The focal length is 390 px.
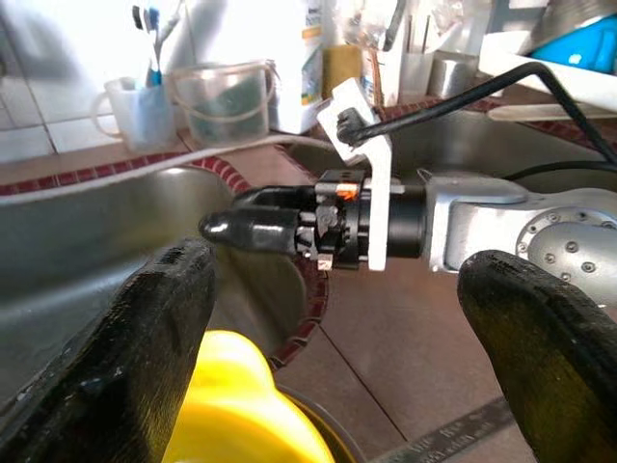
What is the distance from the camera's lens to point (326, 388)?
0.749 feet

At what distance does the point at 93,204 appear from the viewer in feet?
1.467

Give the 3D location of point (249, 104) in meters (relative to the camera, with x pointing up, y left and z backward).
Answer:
(0.148, 0.073, -0.461)

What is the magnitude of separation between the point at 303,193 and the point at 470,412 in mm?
162

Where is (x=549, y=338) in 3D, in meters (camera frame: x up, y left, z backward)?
(-0.020, -0.043, -0.070)

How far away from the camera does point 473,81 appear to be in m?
0.692

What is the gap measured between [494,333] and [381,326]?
0.184m

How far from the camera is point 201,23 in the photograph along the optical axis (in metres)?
0.496

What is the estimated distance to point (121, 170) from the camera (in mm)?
455

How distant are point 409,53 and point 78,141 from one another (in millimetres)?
496

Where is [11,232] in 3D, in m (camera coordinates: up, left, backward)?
(-0.004, 0.324, -0.418)

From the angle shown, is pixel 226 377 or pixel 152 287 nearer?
pixel 152 287

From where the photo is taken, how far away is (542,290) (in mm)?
76

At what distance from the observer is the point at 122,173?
0.446 meters

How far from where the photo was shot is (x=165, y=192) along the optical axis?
481 millimetres

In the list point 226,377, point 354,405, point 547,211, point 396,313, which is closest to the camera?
point 226,377

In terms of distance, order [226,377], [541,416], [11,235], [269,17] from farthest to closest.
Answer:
[269,17], [11,235], [226,377], [541,416]

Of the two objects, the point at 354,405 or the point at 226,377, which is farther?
the point at 354,405

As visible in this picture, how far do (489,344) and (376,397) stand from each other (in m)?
0.152

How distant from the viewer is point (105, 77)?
47.0 cm

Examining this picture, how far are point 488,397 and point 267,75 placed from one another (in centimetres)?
41.6

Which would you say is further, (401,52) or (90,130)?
(401,52)

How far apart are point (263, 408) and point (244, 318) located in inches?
11.64
